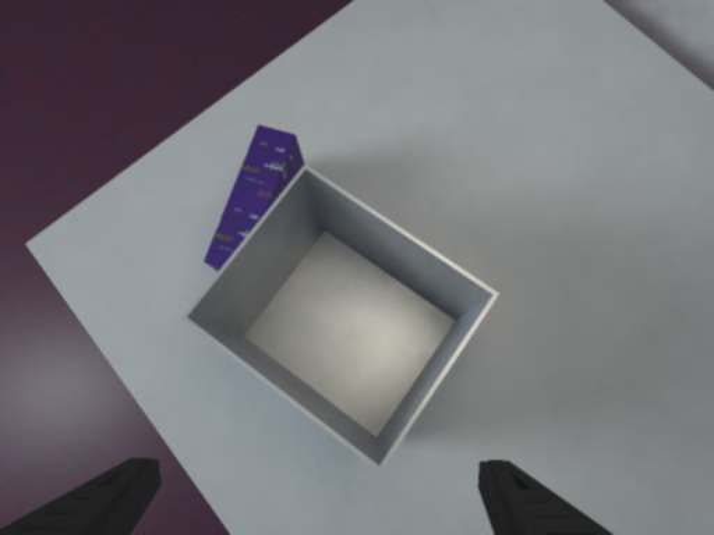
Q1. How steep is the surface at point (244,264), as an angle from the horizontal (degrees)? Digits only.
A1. 90

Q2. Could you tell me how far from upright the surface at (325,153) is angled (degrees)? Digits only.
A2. 90

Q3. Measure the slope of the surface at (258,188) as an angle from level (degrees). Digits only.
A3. 0

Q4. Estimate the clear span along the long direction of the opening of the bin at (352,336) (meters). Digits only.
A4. 0.156

